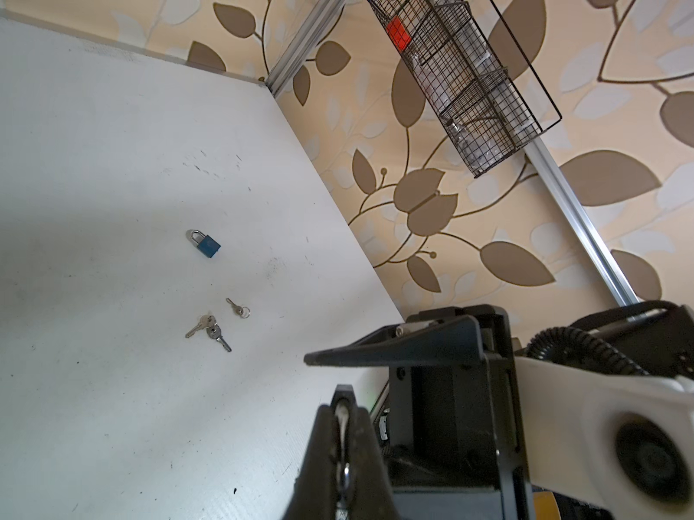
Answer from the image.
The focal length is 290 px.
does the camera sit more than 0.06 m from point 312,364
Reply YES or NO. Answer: YES
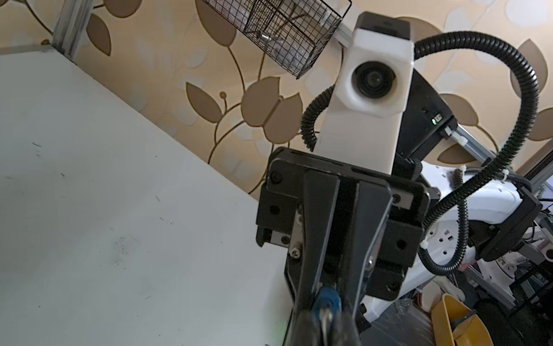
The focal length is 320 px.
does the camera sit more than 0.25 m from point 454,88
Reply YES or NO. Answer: YES
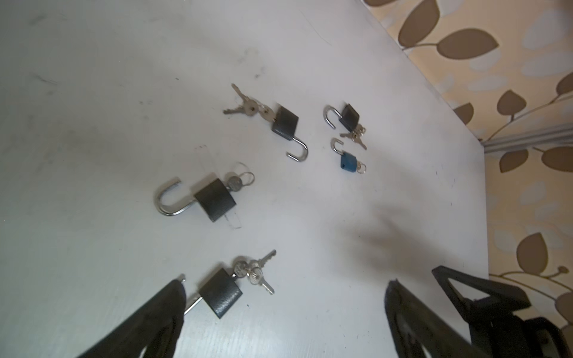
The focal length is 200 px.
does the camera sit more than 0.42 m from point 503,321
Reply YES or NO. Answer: NO
